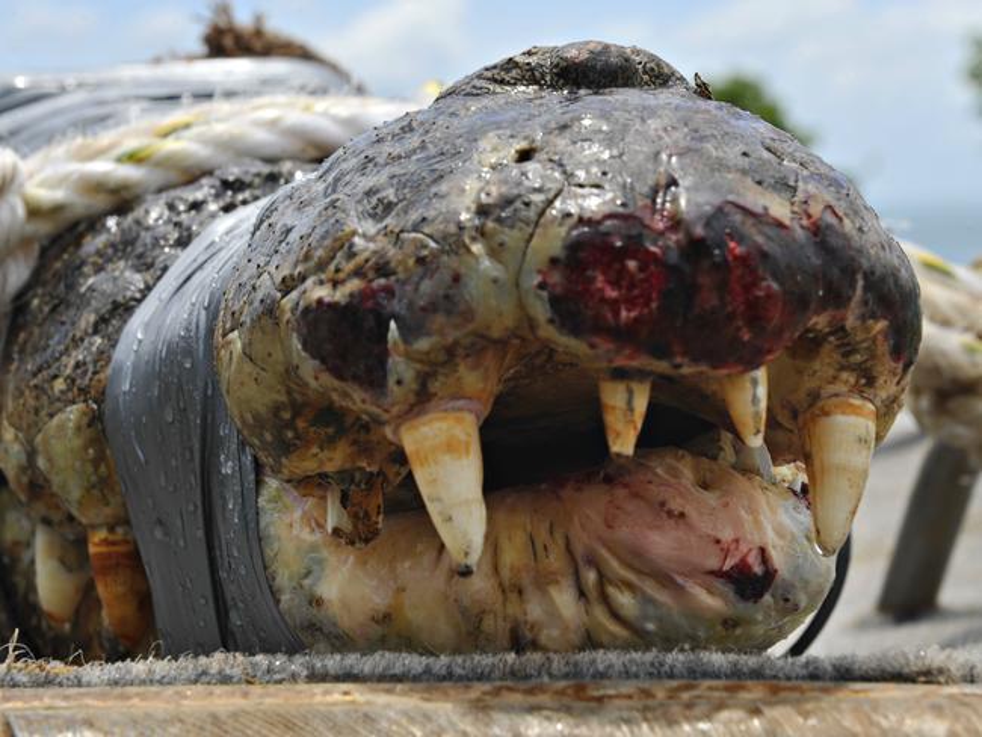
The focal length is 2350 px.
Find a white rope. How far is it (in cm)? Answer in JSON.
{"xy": [186, 151], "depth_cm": 97.4}
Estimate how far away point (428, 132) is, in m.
0.671
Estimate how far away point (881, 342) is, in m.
0.647
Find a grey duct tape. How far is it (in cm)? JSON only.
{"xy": [191, 459], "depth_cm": 78.5}
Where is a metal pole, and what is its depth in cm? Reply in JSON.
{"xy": [928, 533], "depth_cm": 180.8}
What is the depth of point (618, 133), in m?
0.642
